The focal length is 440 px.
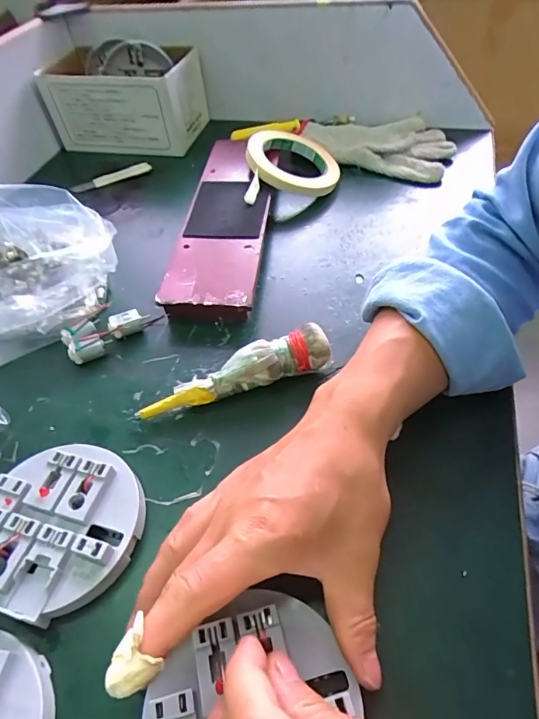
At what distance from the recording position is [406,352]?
0.273 m

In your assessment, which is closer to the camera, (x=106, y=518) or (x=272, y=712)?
(x=272, y=712)

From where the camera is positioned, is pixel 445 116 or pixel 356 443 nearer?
pixel 356 443

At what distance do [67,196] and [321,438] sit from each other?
327 mm

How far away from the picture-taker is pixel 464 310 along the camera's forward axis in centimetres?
28.6

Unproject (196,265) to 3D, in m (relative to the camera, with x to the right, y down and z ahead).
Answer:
(-0.067, -0.086, 0.402)

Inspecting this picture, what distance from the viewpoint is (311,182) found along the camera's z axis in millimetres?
479

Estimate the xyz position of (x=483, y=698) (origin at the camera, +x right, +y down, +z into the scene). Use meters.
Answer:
(0.149, 0.237, 0.307)

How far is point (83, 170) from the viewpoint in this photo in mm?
649

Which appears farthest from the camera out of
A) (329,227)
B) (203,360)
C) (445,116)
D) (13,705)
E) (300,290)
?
(445,116)

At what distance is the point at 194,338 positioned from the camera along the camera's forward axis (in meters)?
0.384

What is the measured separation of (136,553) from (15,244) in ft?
1.112

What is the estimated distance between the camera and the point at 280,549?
0.698 feet

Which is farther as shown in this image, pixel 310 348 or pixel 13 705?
pixel 310 348

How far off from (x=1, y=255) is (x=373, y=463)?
0.428 meters

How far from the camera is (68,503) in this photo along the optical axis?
27.5cm

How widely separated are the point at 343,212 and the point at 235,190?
0.122 metres

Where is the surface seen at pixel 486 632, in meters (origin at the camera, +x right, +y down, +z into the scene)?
(0.163, 0.205, 0.329)

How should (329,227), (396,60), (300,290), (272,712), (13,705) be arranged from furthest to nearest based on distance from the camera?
(396,60) → (329,227) → (300,290) → (13,705) → (272,712)

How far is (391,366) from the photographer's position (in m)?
0.267

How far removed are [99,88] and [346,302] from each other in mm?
416

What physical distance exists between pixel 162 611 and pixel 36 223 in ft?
1.254

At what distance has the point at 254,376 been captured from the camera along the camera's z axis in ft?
1.067
